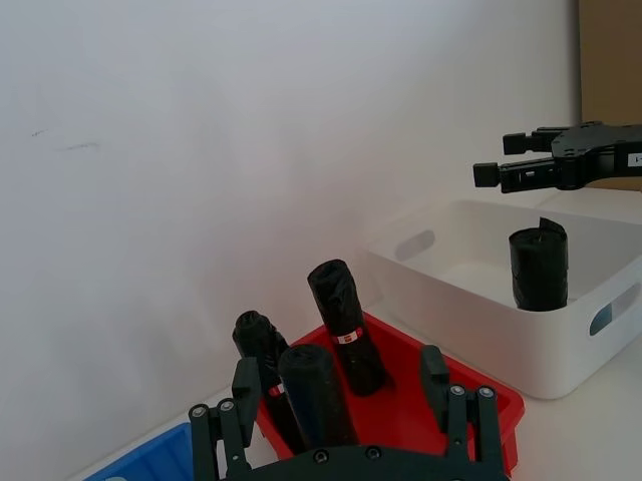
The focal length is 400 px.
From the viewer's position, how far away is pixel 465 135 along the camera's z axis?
0.68 m

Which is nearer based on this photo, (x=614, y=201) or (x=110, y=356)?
(x=110, y=356)

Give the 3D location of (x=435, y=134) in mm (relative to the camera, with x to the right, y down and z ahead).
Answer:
(185, -165, 651)

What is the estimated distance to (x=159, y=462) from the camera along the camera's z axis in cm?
37.5

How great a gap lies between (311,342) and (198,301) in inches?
6.07

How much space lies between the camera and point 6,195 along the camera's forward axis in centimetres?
39.2

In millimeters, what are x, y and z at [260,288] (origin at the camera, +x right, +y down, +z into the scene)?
(-86, 73, 540)

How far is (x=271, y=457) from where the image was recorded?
1.365 ft

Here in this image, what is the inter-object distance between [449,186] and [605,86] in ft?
1.14

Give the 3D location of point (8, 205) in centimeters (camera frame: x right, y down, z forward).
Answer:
(-31.7, -2.9, 39.4)

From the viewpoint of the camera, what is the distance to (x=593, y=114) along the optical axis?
29.32 inches

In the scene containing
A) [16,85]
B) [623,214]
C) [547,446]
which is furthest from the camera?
[623,214]

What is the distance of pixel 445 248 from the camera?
24.70 inches

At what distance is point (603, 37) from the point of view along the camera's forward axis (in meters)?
0.68

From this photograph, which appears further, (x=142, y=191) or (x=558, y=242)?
(x=142, y=191)

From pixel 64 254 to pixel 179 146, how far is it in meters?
0.17

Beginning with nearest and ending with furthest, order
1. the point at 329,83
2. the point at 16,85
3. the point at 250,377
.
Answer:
the point at 250,377 < the point at 16,85 < the point at 329,83

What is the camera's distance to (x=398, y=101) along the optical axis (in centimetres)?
60.5

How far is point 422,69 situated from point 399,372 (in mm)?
454

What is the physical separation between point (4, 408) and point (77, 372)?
7.1cm

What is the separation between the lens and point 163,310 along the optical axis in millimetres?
481

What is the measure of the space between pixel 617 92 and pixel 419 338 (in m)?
0.58
